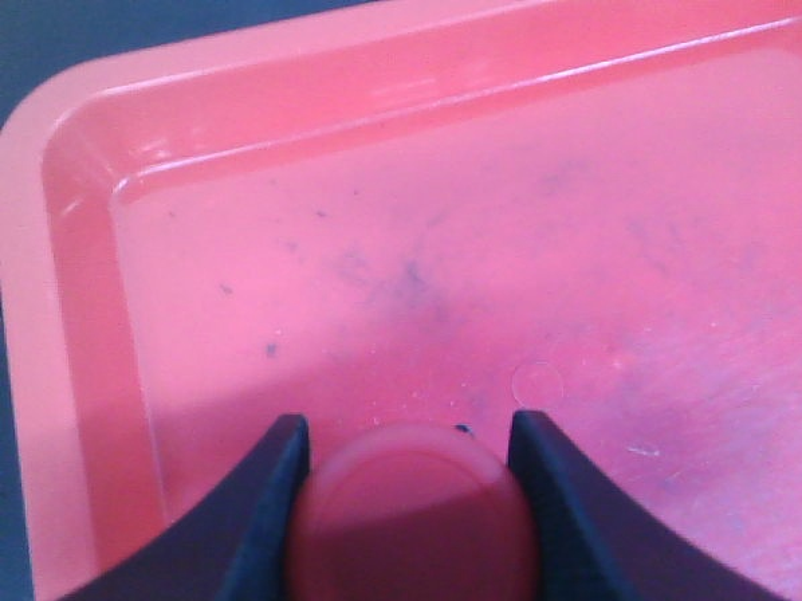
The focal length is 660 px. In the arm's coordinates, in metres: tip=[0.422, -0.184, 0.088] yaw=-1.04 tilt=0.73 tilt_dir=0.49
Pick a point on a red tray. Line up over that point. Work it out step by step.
Red tray: at (451, 211)
Going straight down, the gripper lands at: (416, 456)
Error right in the image ≈ 0.017 m
Error up in the image ≈ 0.094 m
Image right, in the arm's axes = (cos(yaw), sin(yaw)) = (cos(-1.04), sin(-1.04)) = (0.506, -0.862)
Image up, in the arm's axes = (-sin(yaw), cos(yaw)) = (0.862, 0.506)
Move = error right * image right + error up * image up = 0.017 * (0.506, -0.862) + 0.094 * (0.862, 0.506) = (0.090, 0.033) m
Target = tip + move = (0.422, -0.184) + (0.090, 0.033) = (0.512, -0.151) m
Distance to move = sqrt(0.090^2 + 0.033^2) = 0.096 m
Lined up to begin with (within 0.02 m)? 0.096 >= 0.02, so no
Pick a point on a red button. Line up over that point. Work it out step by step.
Red button: at (412, 543)
Going straight down, the gripper lands at: (416, 456)
Error right in the image ≈ -0.002 m
Error up in the image ≈ -0.014 m
Image right, in the arm's axes = (cos(yaw), sin(yaw)) = (cos(-1.04), sin(-1.04)) = (0.506, -0.862)
Image up, in the arm's axes = (-sin(yaw), cos(yaw)) = (0.862, 0.506)
Move = error right * image right + error up * image up = -0.002 * (0.506, -0.862) + (-0.014) * (0.862, 0.506) = (-0.013, -0.005) m
Target = tip + move = (0.422, -0.184) + (-0.013, -0.005) = (0.409, -0.189) m
Distance to move = sqrt((-0.013)^2 + (-0.005)^2) = 0.014 m
Lined up to begin with (within 0.02 m)? 0.014 < 0.02, so yes
